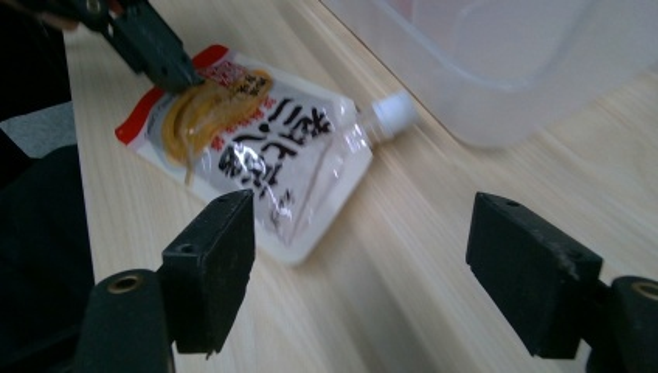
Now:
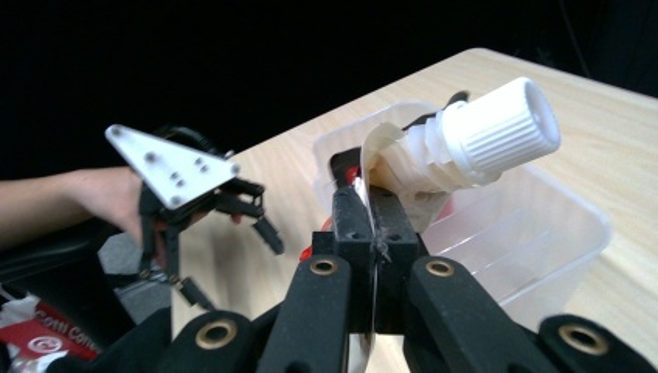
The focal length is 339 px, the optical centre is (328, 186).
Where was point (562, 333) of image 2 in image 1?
on the gripper
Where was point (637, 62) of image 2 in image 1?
out of view
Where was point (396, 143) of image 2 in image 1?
moved
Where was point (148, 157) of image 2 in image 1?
out of view
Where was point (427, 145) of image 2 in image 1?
moved
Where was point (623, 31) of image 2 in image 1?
out of view
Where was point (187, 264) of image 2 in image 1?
[93, 70]
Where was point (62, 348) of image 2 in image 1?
out of view
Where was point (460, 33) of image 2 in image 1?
out of view
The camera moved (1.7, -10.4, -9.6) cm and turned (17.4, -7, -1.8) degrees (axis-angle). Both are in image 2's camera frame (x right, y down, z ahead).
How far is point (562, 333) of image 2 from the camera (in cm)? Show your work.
Match in image 1: it moves with the camera, so can't triangulate
Depth ≈ 5.4 cm
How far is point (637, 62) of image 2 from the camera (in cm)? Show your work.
Match in image 1: out of view, so can't triangulate
Depth ≈ 110.0 cm
